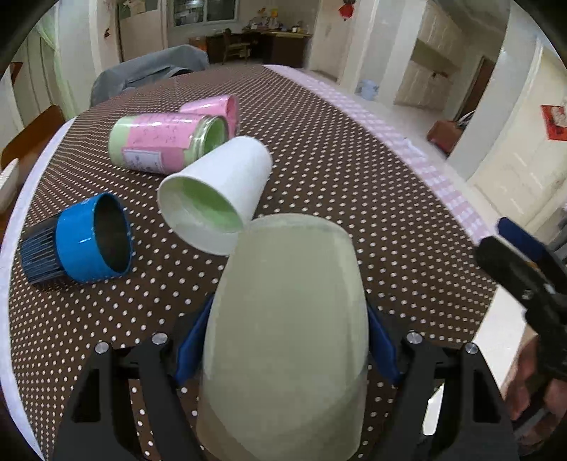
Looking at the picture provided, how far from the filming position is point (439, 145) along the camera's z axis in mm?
1908

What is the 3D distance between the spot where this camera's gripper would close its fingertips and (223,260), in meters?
0.050

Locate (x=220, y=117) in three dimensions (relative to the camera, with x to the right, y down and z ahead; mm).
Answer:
(-57, -106, 165)

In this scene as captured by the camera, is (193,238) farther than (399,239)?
No

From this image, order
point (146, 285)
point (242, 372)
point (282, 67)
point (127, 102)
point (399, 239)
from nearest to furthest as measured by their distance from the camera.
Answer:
point (242, 372), point (146, 285), point (399, 239), point (127, 102), point (282, 67)

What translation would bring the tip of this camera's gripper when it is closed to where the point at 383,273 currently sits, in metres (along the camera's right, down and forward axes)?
(0.077, -0.007, 0.025)

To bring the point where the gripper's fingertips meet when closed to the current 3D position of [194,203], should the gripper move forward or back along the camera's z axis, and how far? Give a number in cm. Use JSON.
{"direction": "forward", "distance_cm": 2.1}

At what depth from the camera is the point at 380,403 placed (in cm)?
10.0

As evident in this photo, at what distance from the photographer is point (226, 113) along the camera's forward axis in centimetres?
20.2

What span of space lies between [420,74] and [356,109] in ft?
11.833

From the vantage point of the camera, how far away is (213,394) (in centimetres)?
6.1

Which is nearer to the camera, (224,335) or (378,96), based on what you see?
(224,335)

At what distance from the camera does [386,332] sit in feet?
0.242

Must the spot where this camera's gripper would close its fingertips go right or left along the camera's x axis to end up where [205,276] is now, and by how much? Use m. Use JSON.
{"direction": "left", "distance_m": 0.054}

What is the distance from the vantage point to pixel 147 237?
0.489 ft

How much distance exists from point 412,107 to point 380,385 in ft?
13.384

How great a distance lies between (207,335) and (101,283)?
0.118 meters

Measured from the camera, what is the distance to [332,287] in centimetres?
8.3

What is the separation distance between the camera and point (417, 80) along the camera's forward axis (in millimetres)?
2290

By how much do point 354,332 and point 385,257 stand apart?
0.354 feet

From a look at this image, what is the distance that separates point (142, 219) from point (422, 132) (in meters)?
3.013

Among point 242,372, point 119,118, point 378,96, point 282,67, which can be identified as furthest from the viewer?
point 378,96

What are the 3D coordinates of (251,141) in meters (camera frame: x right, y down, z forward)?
(-0.026, -0.075, 0.157)

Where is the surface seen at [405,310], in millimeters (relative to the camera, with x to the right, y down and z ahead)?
(90, 54, 140)

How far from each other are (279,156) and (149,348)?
0.683 feet

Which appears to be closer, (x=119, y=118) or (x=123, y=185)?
(x=123, y=185)

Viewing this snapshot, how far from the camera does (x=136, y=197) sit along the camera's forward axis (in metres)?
0.170
